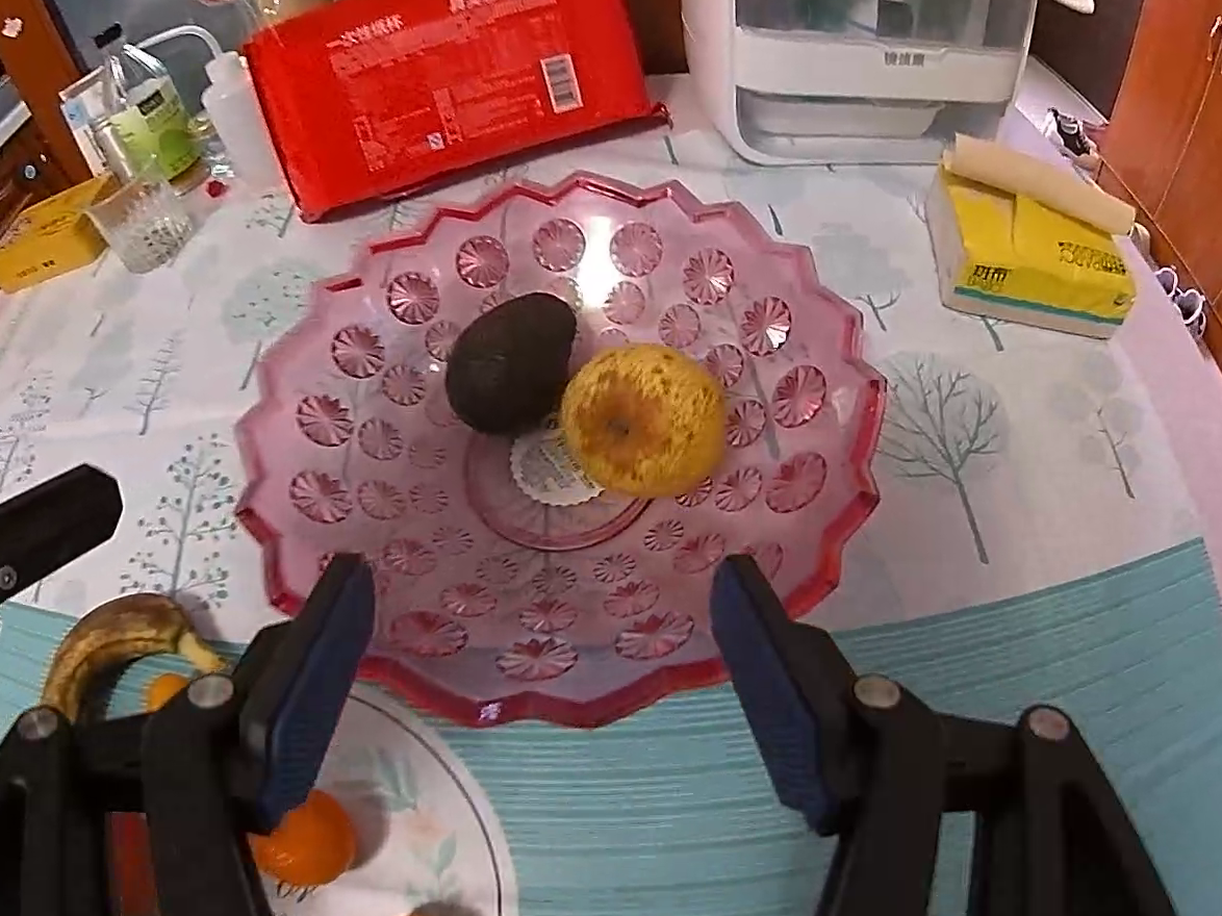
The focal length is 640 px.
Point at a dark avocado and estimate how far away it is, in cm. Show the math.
Pixel: (511, 360)
Opposite edges: (497, 435), (521, 296)
Apparent span = √((521 − 497)² + (435 − 296)²) = 141 px
Real span ≈ 6.7 cm
Depth = focal length × real span ÷ apparent span = 640 × 6.7 ÷ 141 = 30.4 cm
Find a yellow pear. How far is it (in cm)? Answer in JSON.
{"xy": [644, 417], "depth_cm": 25.1}
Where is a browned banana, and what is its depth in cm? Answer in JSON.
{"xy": [103, 655], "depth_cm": 25.1}
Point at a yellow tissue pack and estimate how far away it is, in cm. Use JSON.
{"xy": [1029, 259], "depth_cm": 27.9}
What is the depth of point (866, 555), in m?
0.26
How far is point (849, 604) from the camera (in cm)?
24.5
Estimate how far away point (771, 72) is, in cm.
35.0
